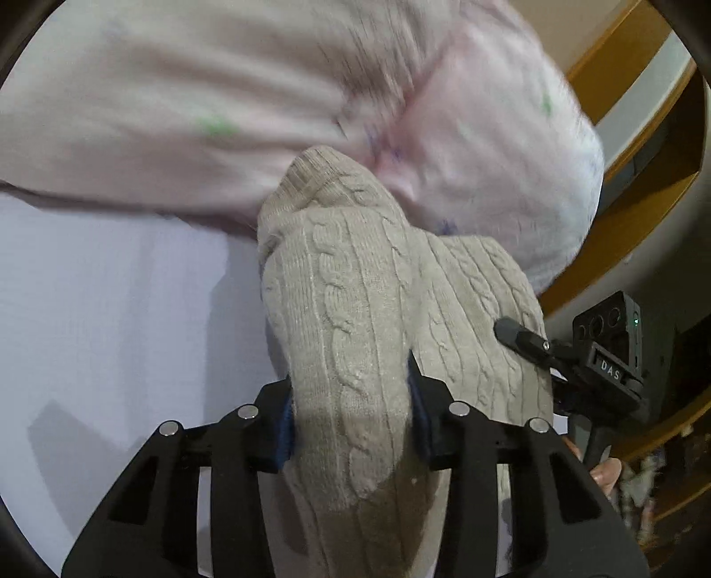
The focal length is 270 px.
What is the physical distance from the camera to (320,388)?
0.280 ft

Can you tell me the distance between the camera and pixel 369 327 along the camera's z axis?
0.095 metres

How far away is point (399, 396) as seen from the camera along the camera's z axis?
0.086 m

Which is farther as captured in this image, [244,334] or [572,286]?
[572,286]

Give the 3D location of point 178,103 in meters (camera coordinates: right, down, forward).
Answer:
(-0.106, -0.112, 0.111)

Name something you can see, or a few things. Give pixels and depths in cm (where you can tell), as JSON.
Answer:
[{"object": "white bed sheet", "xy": [111, 311]}, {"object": "pink flower-print pillow", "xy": [267, 98], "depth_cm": 14.2}, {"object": "folded beige cable-knit sweater", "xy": [356, 311]}]

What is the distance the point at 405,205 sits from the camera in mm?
251

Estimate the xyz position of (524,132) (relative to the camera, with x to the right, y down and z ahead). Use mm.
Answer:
(179, -165, 212)

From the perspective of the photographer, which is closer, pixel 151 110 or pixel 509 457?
pixel 509 457

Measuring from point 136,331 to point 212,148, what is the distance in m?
0.122

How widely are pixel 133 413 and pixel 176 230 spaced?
127 mm

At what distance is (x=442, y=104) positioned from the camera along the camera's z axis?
0.684ft

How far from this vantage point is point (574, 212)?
0.286 metres

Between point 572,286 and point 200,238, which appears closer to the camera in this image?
point 200,238

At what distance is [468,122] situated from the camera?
0.211m

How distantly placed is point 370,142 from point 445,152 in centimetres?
7.4

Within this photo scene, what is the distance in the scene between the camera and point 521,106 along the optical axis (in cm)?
19.6

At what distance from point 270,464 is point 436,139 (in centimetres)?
27.0
